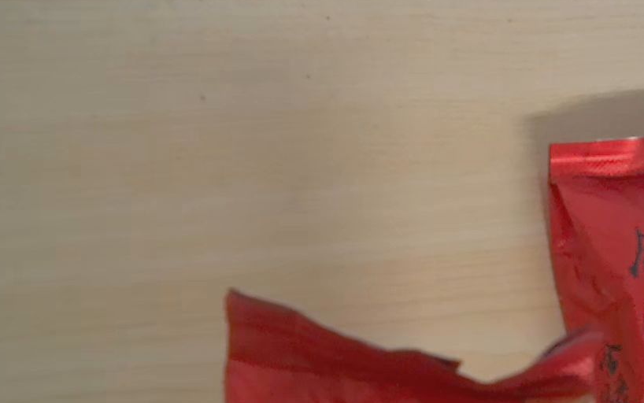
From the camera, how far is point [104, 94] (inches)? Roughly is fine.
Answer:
5 in
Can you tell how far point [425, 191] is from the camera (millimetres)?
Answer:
141 mm
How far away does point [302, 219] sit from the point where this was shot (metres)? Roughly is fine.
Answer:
0.13 m
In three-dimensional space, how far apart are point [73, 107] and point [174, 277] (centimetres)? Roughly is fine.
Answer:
5 cm
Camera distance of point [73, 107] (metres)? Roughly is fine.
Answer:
0.14 m
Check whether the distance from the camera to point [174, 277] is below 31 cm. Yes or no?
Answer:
yes
